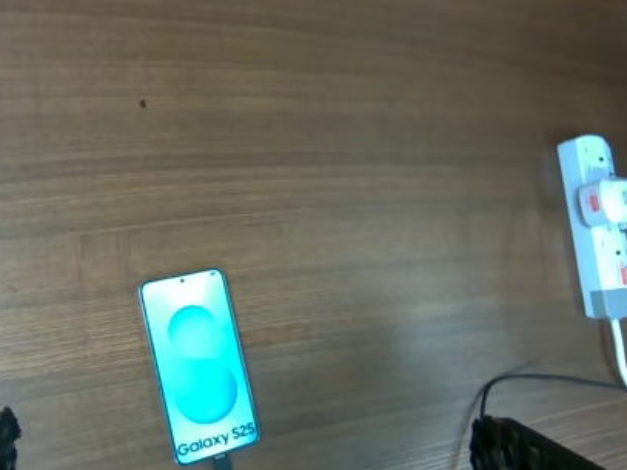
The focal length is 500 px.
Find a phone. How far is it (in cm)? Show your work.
Location: (193, 330)
Edge pixels: (180, 276), (219, 453)
Apparent span = √((219 − 180)² + (453 − 276)²) = 181 px
Physical span ≈ 14.3 cm
Depth = focal length × physical span / apparent span = 500 × 14.3 / 181 = 39.5 cm
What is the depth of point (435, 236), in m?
0.498
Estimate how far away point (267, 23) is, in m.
0.468
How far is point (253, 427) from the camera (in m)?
0.403
